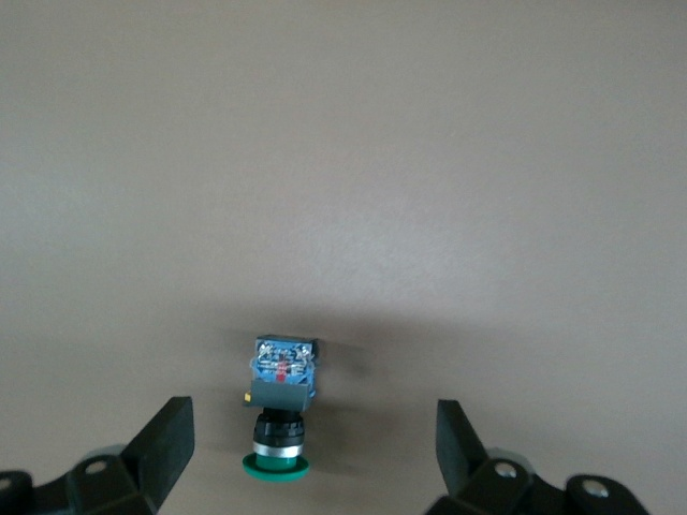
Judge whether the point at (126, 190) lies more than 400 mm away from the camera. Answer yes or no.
No.
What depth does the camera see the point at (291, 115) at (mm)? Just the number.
272
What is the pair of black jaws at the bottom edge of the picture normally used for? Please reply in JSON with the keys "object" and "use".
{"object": "gripper jaws", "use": "grasping and holding objects"}
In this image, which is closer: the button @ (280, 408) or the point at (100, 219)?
button @ (280, 408)
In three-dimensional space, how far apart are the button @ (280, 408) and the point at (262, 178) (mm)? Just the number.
142
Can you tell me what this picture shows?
A small device with a green round end, a black and silver collar and a blue see-through block lies on a plain greyish-beige surface, with black gripper jaws on either side at the bottom of the view.
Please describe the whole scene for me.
The view is mostly a plain, smooth greyish-beige surface with a soft sheen of light on it. Near the bottom, between two black gripper jaws, is a small electrical-looking part with a green round end, a black and silver collar and a see-through blue block. A soft shadow falls around it, and the rest of the surface is empty.
